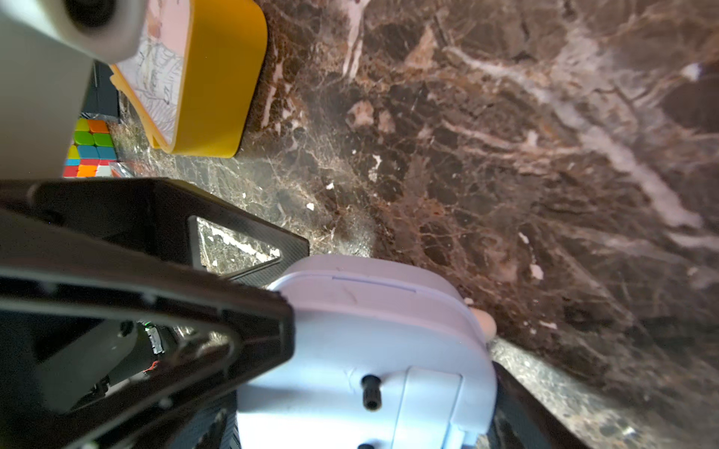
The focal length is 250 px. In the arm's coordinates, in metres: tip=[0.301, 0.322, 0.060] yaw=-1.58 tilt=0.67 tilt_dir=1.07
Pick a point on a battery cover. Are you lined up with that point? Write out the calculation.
Battery cover: at (429, 405)
Going straight down, the gripper lands at: (357, 374)
Error right in the picture ~ 0.028 m
Error up in the picture ~ 0.002 m
Picture right, in the arm's axes = (cos(yaw), sin(yaw)) = (cos(-1.58), sin(-1.58)) = (-0.009, -1.000)
Picture up, in the arm's axes = (-sin(yaw), cos(yaw)) = (1.000, -0.009)
Move = error right * picture right + error up * picture up = 0.028 * (-0.009, -1.000) + 0.002 * (1.000, -0.009) = (0.002, -0.028) m
New position = tip + move = (0.301, 0.322) + (0.002, -0.028) = (0.303, 0.294) m
Length of the move = sqrt(0.002**2 + (-0.028)**2) = 0.028 m
Lined up (within 0.02 m)? 0.028 >= 0.02, so no
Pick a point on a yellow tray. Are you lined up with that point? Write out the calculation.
Yellow tray: at (217, 85)
Going straight down, the gripper lands at: (357, 374)
Error right in the picture ~ -0.111 m
Error up in the picture ~ 0.120 m
Picture right, in the arm's axes = (cos(yaw), sin(yaw)) = (cos(-1.58), sin(-1.58)) = (-0.009, -1.000)
Picture up, in the arm's axes = (-sin(yaw), cos(yaw)) = (1.000, -0.009)
Move = error right * picture right + error up * picture up = -0.111 * (-0.009, -1.000) + 0.120 * (1.000, -0.009) = (0.121, 0.110) m
New position = tip + move = (0.301, 0.322) + (0.121, 0.110) = (0.422, 0.432) m
Length of the move = sqrt(0.121**2 + 0.110**2) = 0.164 m
Lined up (within 0.02 m)? 0.164 >= 0.02, so no
